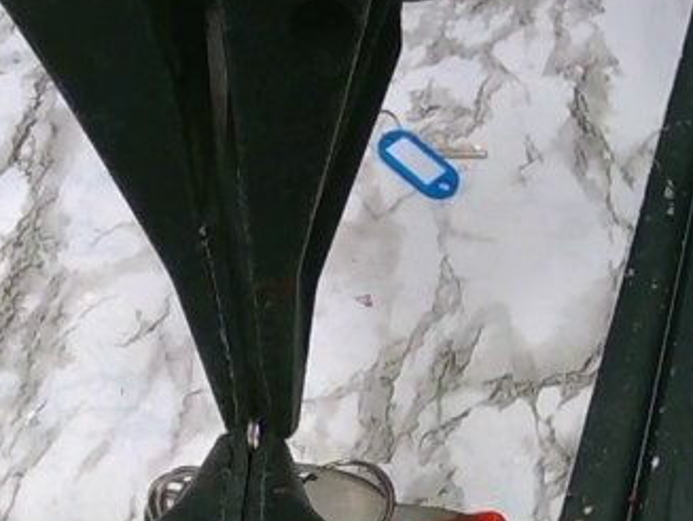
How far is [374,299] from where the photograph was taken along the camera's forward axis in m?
0.385

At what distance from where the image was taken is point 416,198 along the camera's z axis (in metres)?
0.425

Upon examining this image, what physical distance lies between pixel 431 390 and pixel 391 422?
0.024m

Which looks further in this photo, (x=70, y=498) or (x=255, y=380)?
(x=70, y=498)

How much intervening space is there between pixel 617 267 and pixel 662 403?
0.072 m

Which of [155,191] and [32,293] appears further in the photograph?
[32,293]

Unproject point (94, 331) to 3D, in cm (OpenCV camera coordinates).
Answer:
(-11.2, 3.2, 36.1)

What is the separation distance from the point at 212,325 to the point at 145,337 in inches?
9.62

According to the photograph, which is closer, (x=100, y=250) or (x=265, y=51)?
(x=265, y=51)

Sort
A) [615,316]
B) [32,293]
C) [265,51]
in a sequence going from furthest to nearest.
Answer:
[615,316], [32,293], [265,51]

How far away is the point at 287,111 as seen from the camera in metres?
0.103

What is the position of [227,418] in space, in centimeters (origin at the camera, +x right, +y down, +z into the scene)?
(-2.1, 2.8, 14.4)

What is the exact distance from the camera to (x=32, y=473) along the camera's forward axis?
1.046 feet

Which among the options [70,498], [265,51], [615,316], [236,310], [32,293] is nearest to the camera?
[265,51]

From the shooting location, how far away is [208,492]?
0.362 ft

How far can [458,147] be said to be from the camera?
1.474ft

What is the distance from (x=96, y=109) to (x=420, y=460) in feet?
0.865

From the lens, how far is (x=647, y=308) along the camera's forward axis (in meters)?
0.400

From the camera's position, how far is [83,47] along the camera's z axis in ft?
0.315

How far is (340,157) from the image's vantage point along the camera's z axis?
151 mm

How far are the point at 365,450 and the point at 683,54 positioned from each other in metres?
0.323

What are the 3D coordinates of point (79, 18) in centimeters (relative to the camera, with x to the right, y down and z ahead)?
(-2.9, -2.7, 9.3)

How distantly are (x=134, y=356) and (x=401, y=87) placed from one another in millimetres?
218
